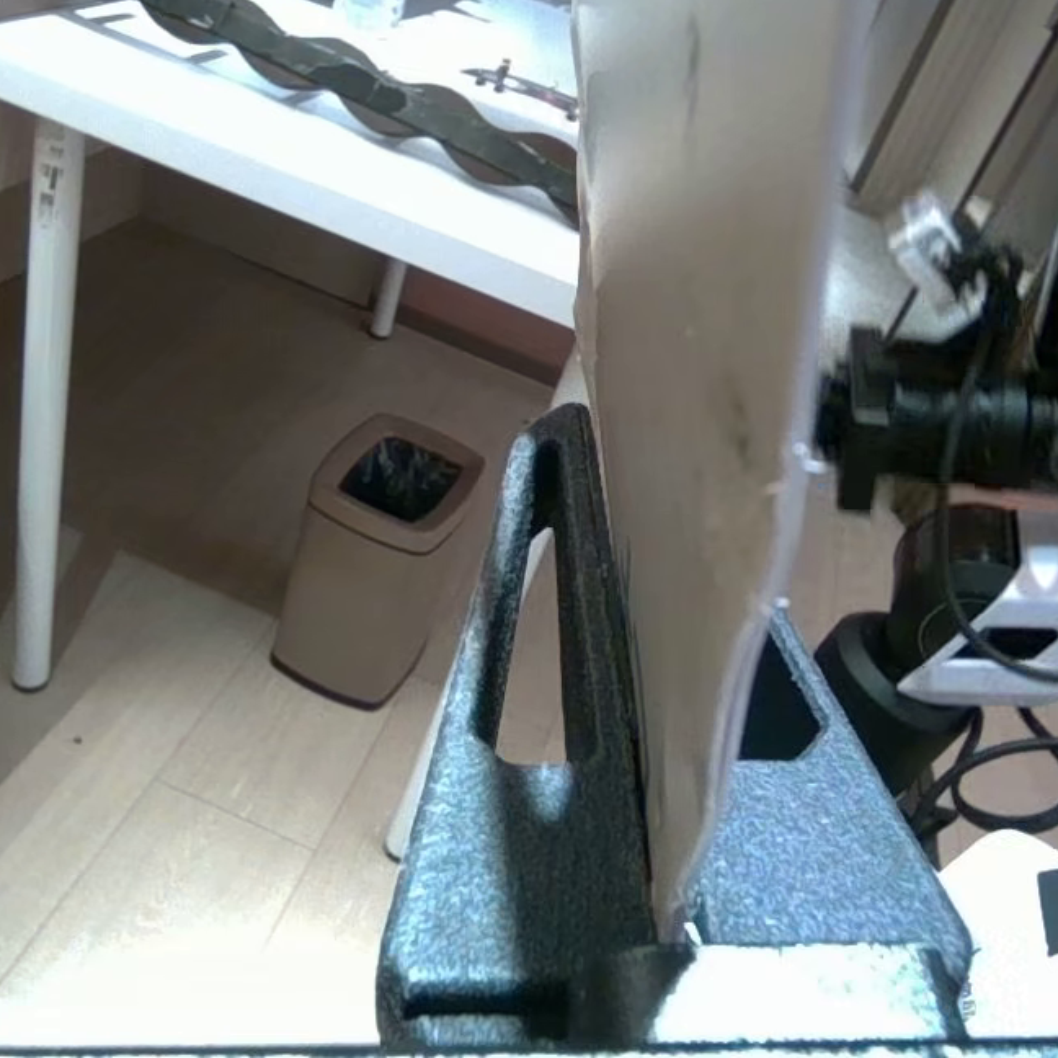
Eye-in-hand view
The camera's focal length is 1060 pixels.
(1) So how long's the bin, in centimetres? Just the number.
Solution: 35.4
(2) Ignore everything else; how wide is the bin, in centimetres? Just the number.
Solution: 16.7
